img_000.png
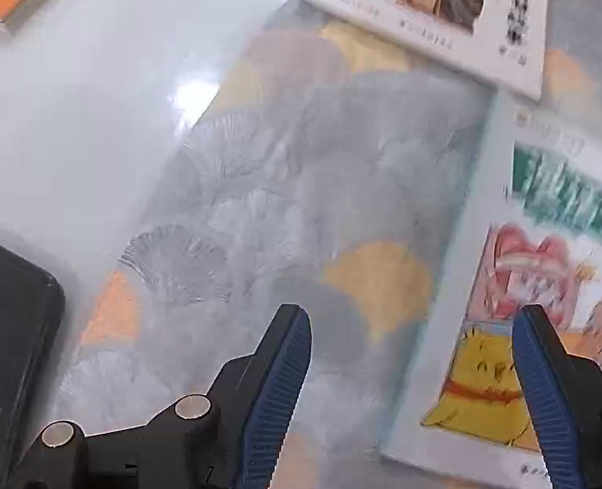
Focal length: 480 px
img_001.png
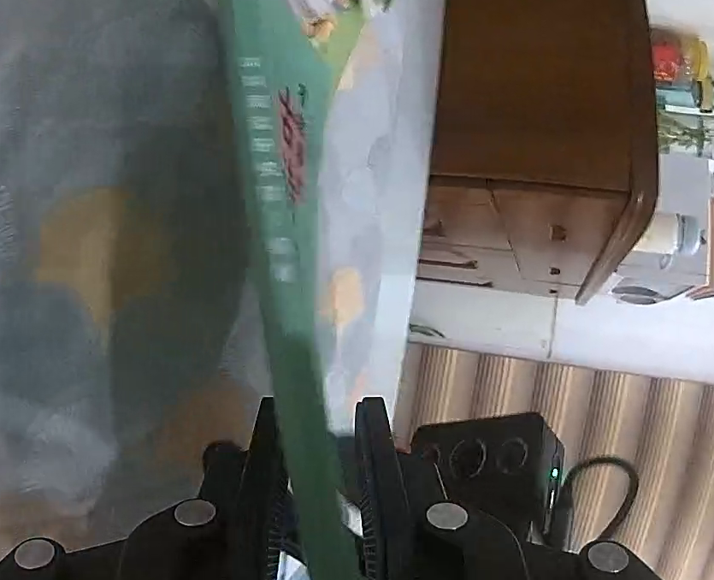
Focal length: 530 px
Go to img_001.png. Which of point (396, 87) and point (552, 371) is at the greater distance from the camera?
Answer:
Point (552, 371) sits farther back.
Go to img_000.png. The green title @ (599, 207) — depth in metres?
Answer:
Depth: 0.255 m.
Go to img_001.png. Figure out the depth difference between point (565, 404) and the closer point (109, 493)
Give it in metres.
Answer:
1.488 m more distance.
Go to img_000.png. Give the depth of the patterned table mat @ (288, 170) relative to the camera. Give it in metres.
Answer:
Estimated at 0.238 m.
